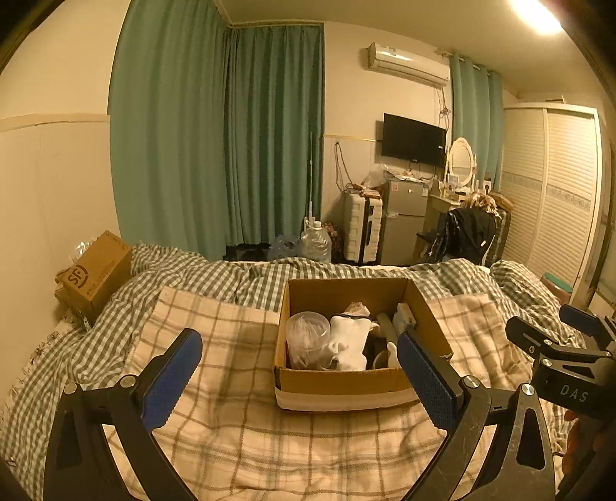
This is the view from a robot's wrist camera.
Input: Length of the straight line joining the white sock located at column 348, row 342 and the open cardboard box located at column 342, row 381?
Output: Approximately 0.069 metres.
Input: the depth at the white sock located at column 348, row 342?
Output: 0.286 metres or so.
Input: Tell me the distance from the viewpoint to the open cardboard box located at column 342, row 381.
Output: Its depth is about 0.223 metres.
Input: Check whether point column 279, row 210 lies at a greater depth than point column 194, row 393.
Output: Yes
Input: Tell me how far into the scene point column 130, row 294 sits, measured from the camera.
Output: 0.388 metres from the camera.
